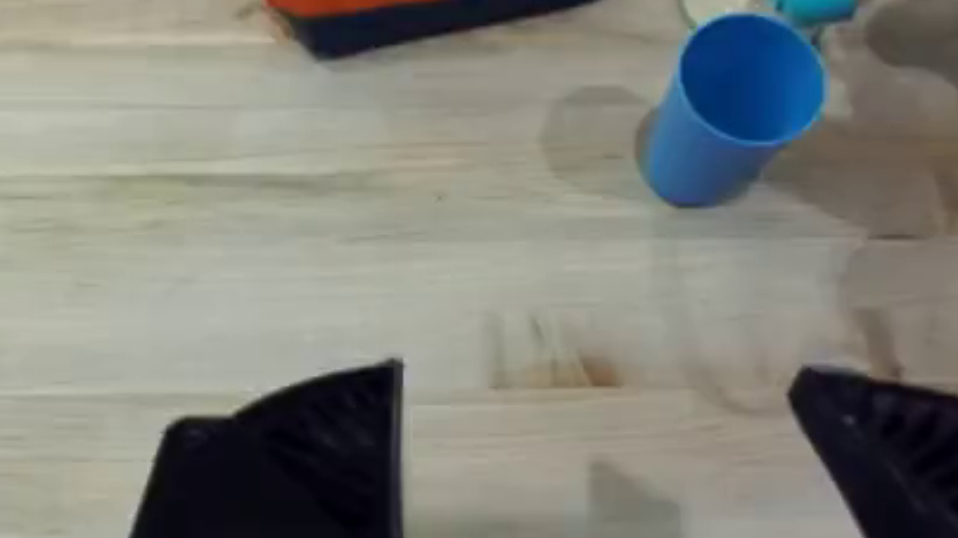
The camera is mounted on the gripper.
Q1. How long is it, the blue cup, in cm? Round it.
A1. 12 centimetres

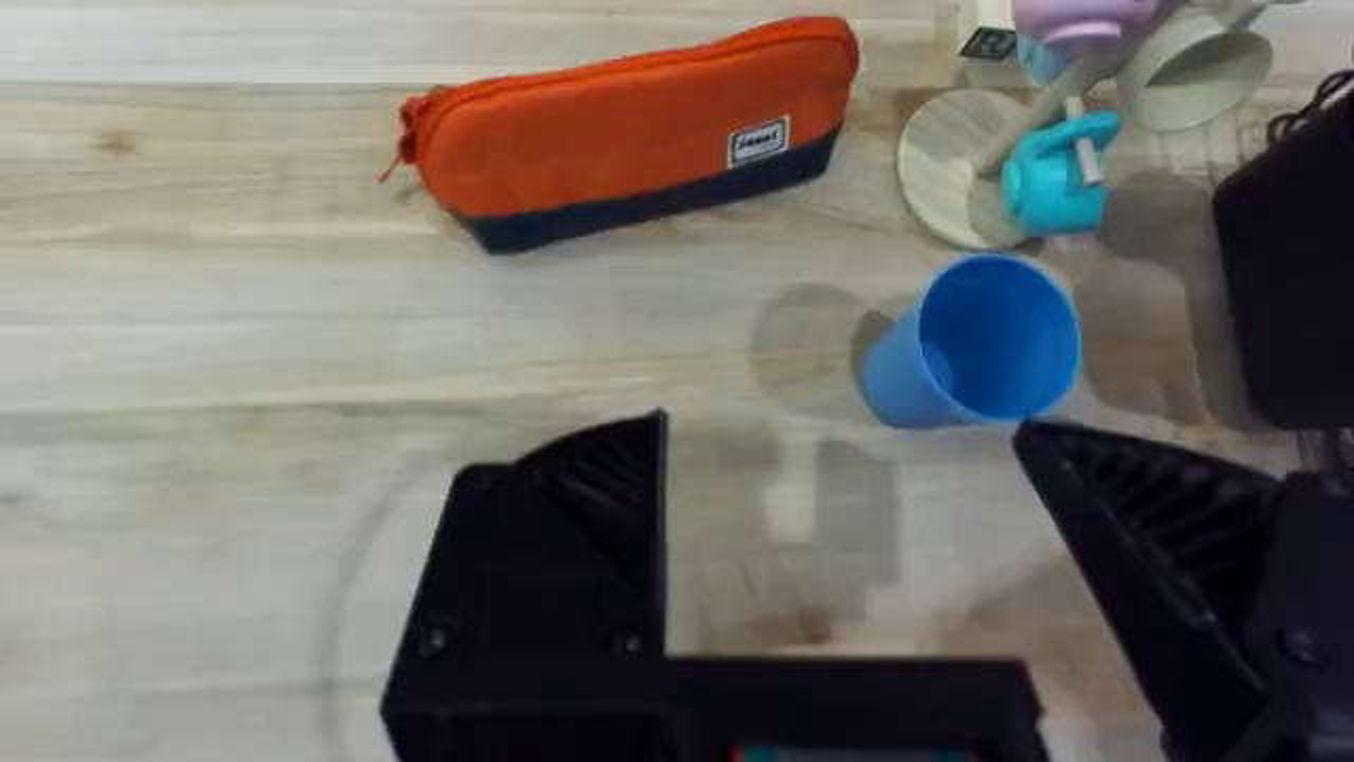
Q2. How long is it, the pencil case, in cm? Round it.
A2. 23 centimetres

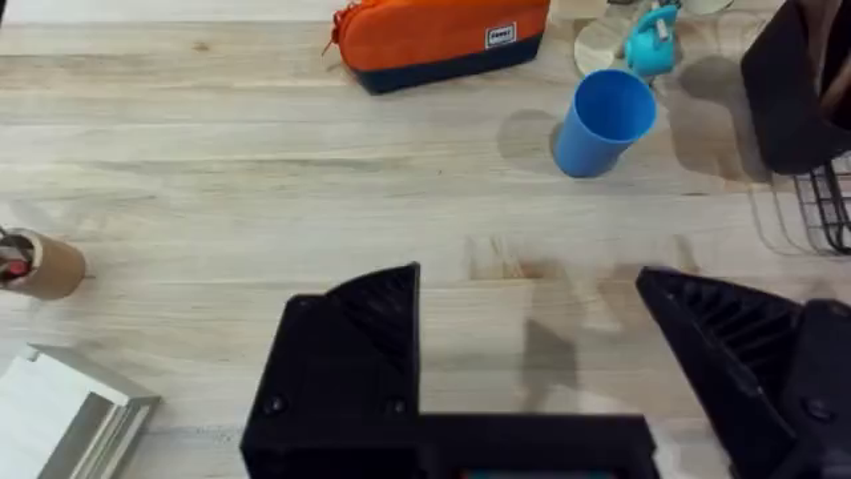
Q3. How long is it, the bright blue cup, in cm? Round it.
A3. 11 centimetres

